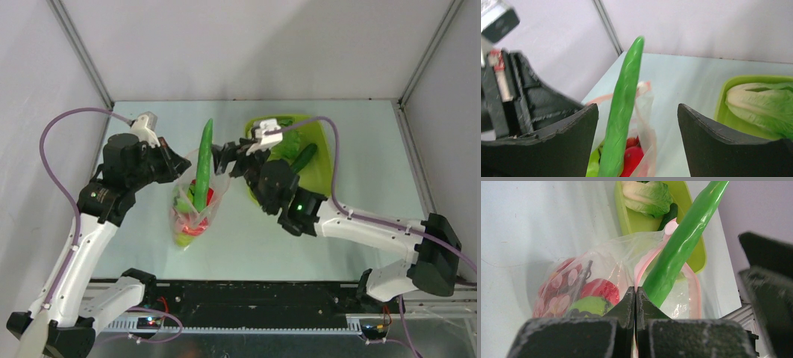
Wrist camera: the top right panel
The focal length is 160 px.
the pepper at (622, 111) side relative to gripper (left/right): left
